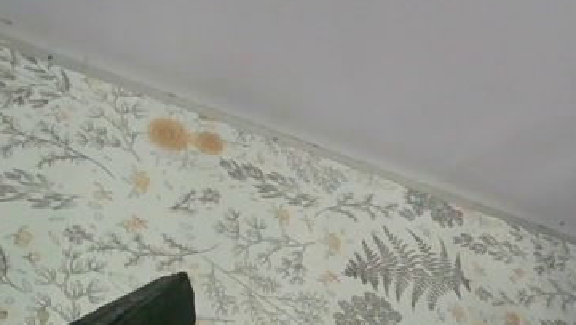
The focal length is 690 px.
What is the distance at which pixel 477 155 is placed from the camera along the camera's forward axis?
77.2cm

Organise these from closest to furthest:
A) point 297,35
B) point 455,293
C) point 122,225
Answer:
point 122,225 < point 297,35 < point 455,293

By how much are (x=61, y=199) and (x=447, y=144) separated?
0.40 m

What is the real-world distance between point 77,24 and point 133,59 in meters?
0.06

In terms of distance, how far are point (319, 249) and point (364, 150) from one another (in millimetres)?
149

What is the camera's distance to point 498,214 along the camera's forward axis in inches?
32.48

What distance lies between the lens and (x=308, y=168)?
0.75m

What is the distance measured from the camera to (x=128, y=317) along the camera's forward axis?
4.65 inches

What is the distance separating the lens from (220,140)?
2.371 ft

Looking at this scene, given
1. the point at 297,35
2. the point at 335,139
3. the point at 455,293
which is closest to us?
the point at 297,35

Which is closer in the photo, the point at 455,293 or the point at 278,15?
the point at 278,15

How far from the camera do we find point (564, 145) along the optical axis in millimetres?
748

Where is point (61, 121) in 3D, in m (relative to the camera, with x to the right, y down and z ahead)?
(-0.201, -0.036, 0.662)

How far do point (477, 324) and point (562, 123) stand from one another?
23.9 cm

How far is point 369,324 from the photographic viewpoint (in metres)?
0.65

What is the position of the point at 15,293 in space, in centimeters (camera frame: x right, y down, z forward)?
(-20.3, 10.0, 54.9)

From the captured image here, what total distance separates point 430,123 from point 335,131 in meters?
0.10

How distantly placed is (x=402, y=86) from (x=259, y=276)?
0.796ft

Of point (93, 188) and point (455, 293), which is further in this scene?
point (455, 293)

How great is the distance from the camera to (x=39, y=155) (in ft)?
2.07

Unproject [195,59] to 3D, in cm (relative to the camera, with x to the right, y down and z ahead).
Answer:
(-8.8, -10.1, 70.6)

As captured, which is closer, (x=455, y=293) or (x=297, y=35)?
(x=297, y=35)

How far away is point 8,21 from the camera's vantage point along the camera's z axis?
694 millimetres
